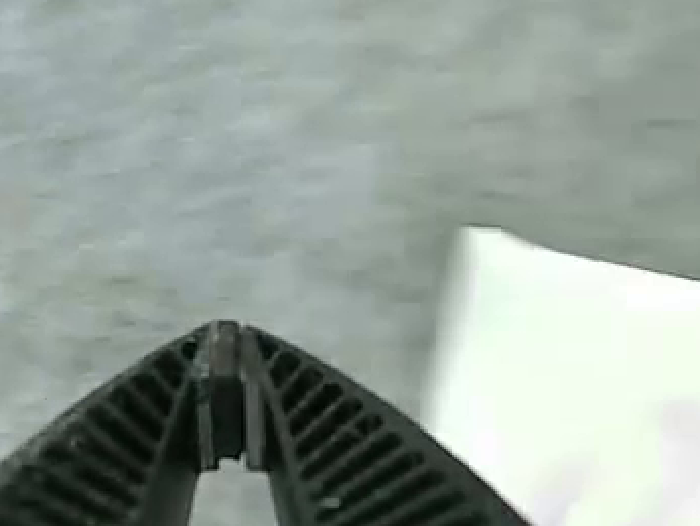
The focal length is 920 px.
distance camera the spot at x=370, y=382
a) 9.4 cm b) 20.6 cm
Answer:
b)
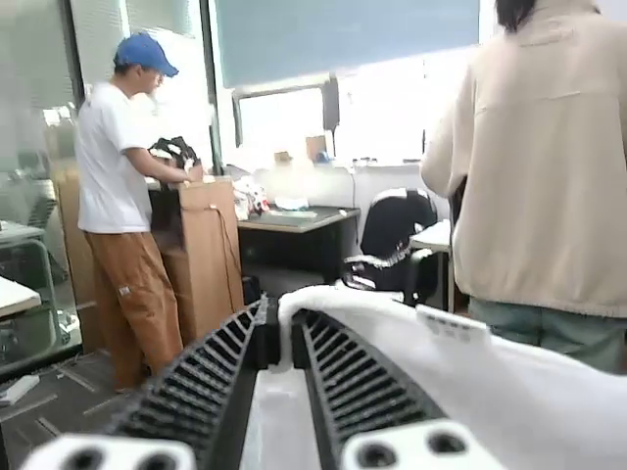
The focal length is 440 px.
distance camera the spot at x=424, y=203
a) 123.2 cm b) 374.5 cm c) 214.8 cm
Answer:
c)
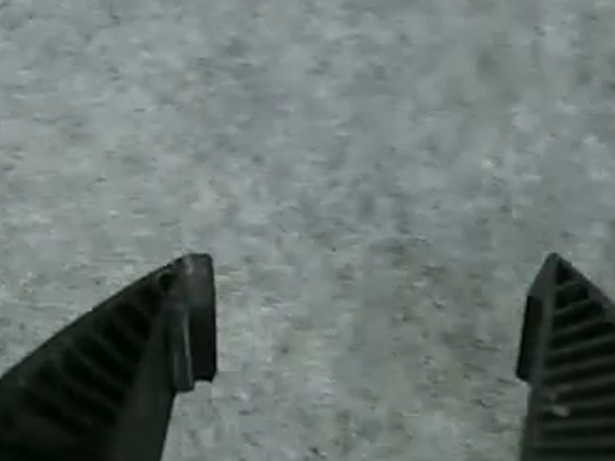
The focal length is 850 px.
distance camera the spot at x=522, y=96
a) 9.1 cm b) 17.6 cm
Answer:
b)
